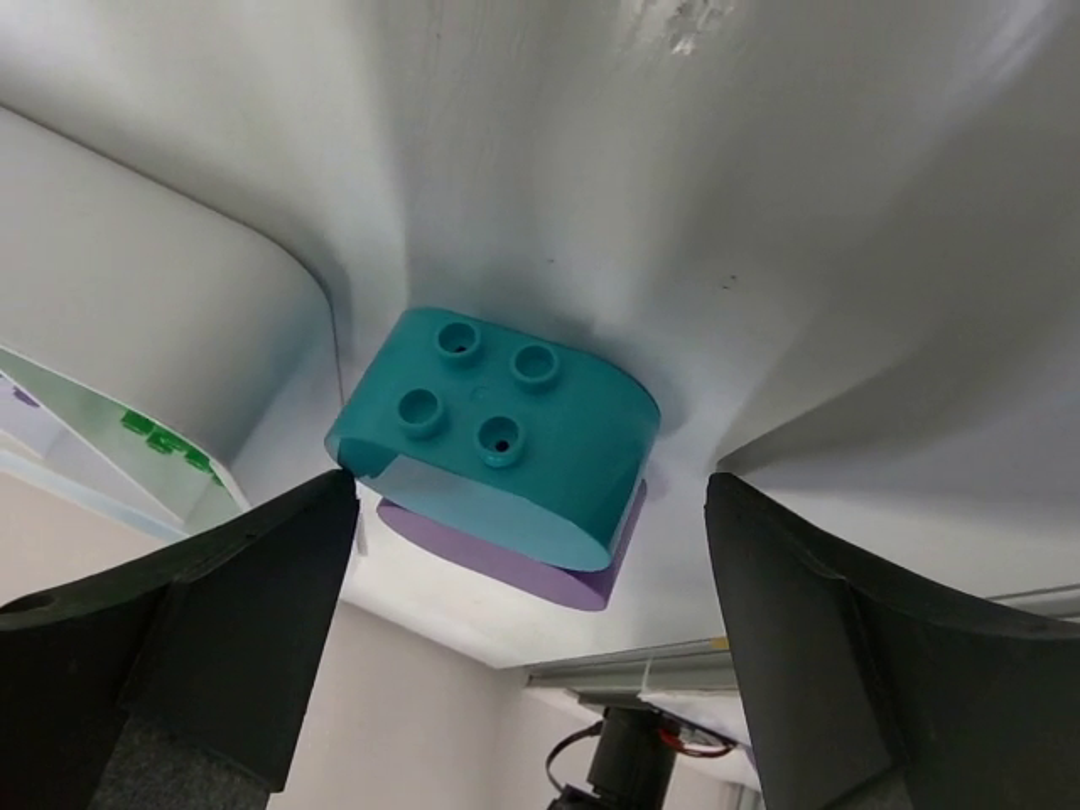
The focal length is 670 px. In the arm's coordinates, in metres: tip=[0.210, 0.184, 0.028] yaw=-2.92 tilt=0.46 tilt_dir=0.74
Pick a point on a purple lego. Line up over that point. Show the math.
Purple lego: at (576, 589)
Spot straight below the gripper: (528, 485)
Error right in the image ≈ 0.018 m
Error up in the image ≈ -0.020 m
Image right, in the arm's axes = (cos(yaw), sin(yaw)) = (cos(-2.92), sin(-2.92)) = (-0.976, -0.220)
Image up, in the arm's axes = (-sin(yaw), cos(yaw)) = (0.220, -0.976)
Move = error right × image right + error up × image up = 0.018 × (-0.976, -0.220) + (-0.020) × (0.220, -0.976) = (-0.022, 0.016) m
Goal = tip + move = (0.210, 0.184) + (-0.022, 0.016) = (0.188, 0.200) m
Distance to move = √((-0.022)² + 0.016²) = 0.027 m
Already lined up (within 0.02 m)? 0.027 ≥ 0.02, so no
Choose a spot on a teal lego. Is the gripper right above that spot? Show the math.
Teal lego: at (512, 437)
Spot straight below the gripper: (528, 485)
Error right in the image ≈ 0.000 m
Error up in the image ≈ 0.033 m
Image right, in the arm's axes = (cos(yaw), sin(yaw)) = (cos(-2.92), sin(-2.92)) = (-0.976, -0.220)
Image up, in the arm's axes = (-sin(yaw), cos(yaw)) = (0.220, -0.976)
Move = error right × image right + error up × image up = 0.000 × (-0.976, -0.220) + 0.033 × (0.220, -0.976) = (0.007, -0.032) m
Goal = tip + move = (0.210, 0.184) + (0.007, -0.032) = (0.217, 0.152) m
Distance to move = √(0.007² + (-0.032)²) = 0.033 m
Lined up (within 0.02 m)? 0.033 ≥ 0.02, so no
